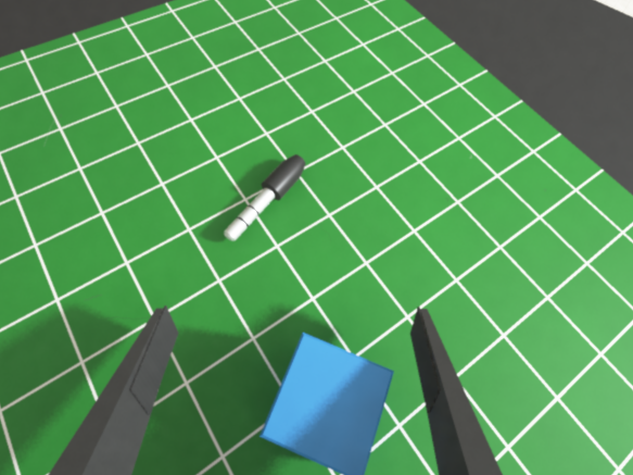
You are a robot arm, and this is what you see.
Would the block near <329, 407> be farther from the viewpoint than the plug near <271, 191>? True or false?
false
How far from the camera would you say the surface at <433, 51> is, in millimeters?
Roughly 223 mm.
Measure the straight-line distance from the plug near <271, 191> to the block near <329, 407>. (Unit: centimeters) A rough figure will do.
About 10 cm.
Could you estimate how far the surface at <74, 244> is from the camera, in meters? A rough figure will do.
That's 0.16 m.
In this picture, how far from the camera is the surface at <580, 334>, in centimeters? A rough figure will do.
It's 15 cm away.
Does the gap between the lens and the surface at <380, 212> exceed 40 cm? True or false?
false
